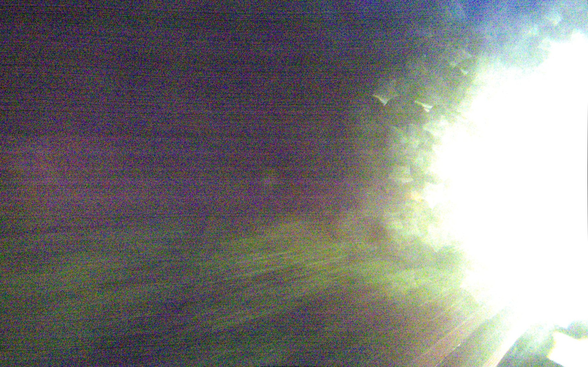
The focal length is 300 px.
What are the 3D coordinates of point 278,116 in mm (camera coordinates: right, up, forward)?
(-292, 1573, 7848)

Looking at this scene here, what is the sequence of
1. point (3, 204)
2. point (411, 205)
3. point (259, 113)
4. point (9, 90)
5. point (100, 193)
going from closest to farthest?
point (3, 204)
point (100, 193)
point (9, 90)
point (259, 113)
point (411, 205)

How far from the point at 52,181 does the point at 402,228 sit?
6323mm

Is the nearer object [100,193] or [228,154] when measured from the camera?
[100,193]

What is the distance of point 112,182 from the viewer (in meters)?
3.65

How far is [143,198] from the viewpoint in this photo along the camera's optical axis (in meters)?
3.82

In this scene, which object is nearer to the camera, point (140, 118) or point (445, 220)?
point (140, 118)

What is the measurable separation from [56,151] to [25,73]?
1.78 metres

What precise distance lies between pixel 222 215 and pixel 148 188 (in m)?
1.04

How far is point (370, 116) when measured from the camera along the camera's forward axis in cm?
1041

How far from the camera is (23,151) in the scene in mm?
3233

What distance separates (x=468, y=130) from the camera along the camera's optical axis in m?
13.9

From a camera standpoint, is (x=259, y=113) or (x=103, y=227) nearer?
(x=103, y=227)

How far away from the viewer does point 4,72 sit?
417cm

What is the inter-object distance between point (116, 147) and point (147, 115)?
132cm

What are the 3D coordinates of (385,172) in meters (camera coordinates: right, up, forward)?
(2.39, 0.20, 7.63)

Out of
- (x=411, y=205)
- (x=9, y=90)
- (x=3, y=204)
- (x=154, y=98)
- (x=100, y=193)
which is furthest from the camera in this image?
(x=411, y=205)

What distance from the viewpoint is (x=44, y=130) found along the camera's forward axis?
3.85 metres

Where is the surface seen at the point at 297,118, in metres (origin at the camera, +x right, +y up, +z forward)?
(0.20, 1.58, 8.13)

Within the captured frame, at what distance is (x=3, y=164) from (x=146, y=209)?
141cm

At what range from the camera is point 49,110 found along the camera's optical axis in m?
4.13

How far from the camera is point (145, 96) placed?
5323 millimetres

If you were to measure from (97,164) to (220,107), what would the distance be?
319cm
